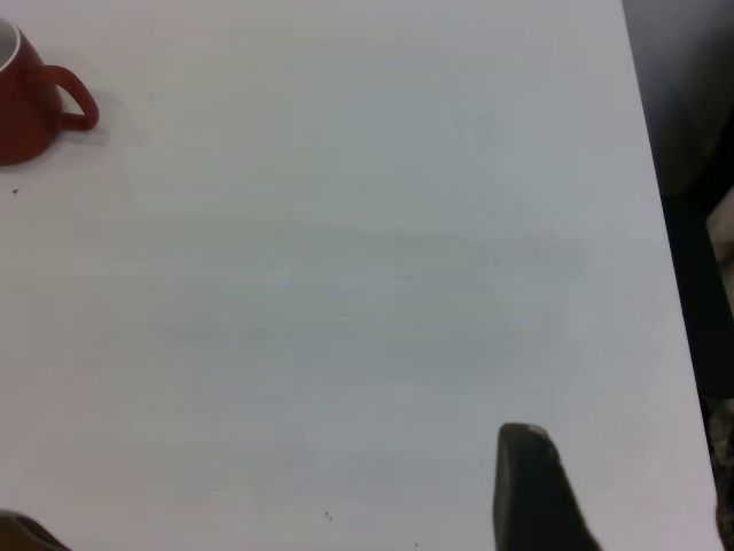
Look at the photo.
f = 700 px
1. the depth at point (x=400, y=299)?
51.7 cm
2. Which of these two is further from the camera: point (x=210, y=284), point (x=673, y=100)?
point (x=673, y=100)
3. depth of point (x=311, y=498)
44.7 cm
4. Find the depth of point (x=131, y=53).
62.4 cm
